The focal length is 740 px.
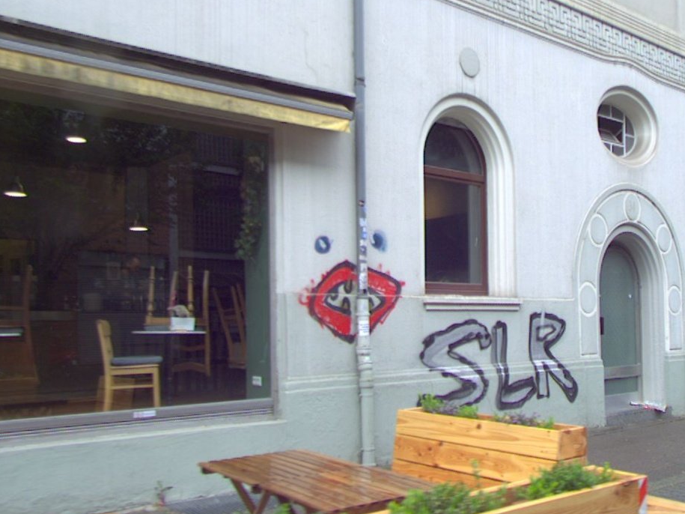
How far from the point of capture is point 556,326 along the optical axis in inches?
342

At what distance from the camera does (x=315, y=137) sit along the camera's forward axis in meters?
6.88

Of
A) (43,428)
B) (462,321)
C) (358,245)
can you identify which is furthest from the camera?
(462,321)

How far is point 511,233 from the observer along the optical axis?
27.9 ft

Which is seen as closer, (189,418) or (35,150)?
(189,418)

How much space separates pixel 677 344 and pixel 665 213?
181 cm

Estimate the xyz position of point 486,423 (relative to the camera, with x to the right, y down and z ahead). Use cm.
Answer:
(154, 171, 777)

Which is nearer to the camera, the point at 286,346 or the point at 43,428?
the point at 43,428

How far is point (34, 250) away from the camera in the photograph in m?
11.8

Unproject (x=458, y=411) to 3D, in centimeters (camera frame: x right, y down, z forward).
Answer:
(121, 154, 756)

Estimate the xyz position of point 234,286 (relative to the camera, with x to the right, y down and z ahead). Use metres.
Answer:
(-1.06, 0.29, 7.53)

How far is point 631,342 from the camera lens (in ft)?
33.5

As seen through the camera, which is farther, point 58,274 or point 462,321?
point 58,274

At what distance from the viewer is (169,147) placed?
34.0 ft

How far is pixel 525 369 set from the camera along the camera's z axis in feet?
27.0

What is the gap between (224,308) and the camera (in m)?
7.90

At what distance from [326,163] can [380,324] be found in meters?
1.55

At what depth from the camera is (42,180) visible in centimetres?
1180

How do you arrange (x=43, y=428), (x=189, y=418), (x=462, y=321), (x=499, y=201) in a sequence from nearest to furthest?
(x=43, y=428)
(x=189, y=418)
(x=462, y=321)
(x=499, y=201)

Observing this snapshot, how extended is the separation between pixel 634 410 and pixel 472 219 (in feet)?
11.2

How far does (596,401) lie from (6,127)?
8.46 metres

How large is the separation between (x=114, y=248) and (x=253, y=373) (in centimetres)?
626

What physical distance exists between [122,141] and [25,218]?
1894 millimetres
